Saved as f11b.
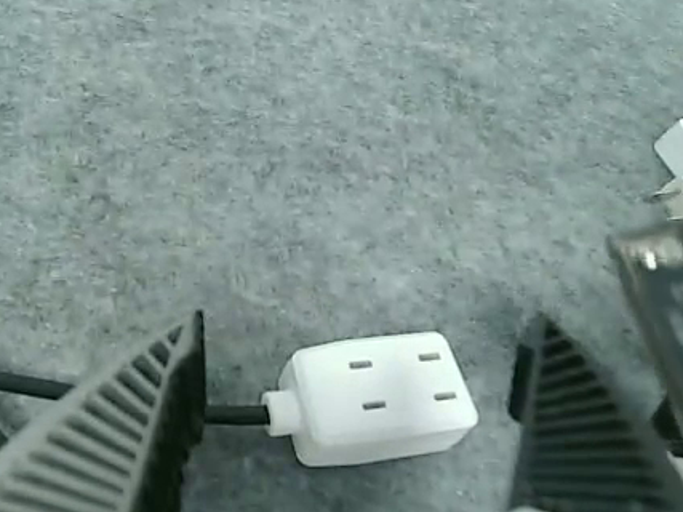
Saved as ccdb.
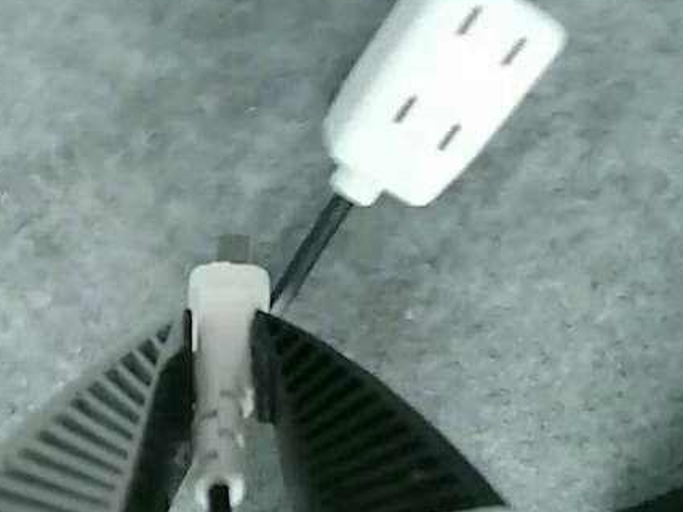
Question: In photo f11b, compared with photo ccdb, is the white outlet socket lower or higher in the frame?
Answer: lower

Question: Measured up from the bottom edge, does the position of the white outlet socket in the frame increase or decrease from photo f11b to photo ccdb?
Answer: increase

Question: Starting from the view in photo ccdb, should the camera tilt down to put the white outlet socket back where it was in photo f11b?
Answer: no

